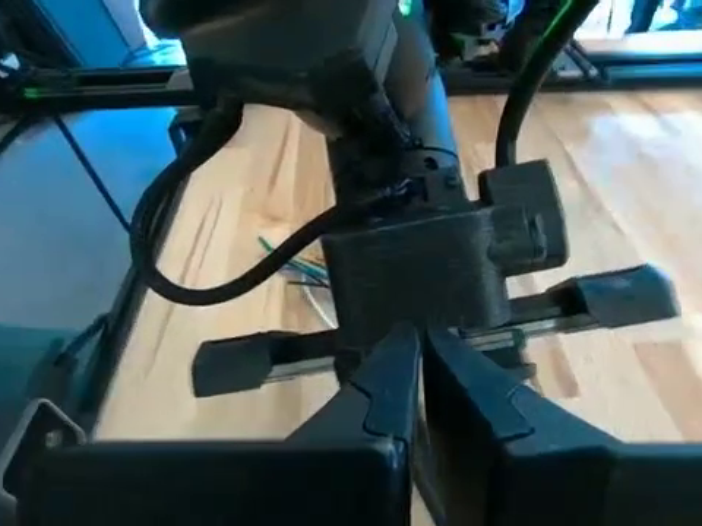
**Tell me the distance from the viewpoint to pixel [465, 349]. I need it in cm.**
8.7 centimeters

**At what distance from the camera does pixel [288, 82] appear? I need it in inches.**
5.1 inches

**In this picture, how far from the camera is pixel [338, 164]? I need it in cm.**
19.6 centimeters

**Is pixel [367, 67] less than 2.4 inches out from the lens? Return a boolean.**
false

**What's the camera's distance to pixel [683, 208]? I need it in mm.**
383 millimeters

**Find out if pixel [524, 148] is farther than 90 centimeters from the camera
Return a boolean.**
false

